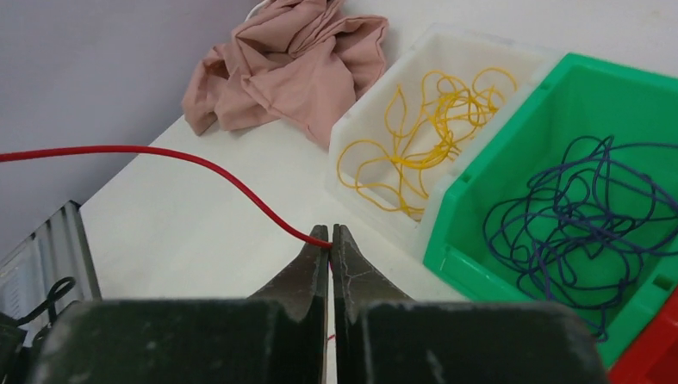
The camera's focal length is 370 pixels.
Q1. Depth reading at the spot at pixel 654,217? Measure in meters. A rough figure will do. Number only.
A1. 0.25

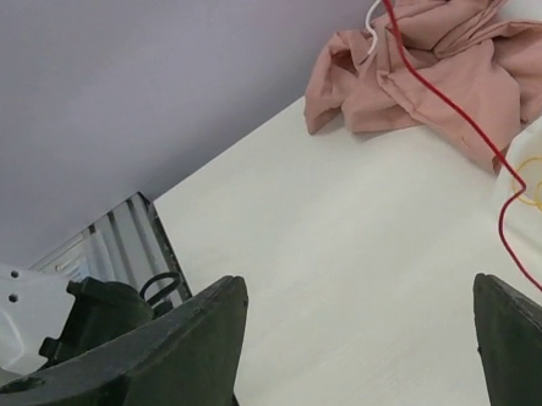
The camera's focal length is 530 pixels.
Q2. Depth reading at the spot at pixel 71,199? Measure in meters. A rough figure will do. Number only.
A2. 0.73

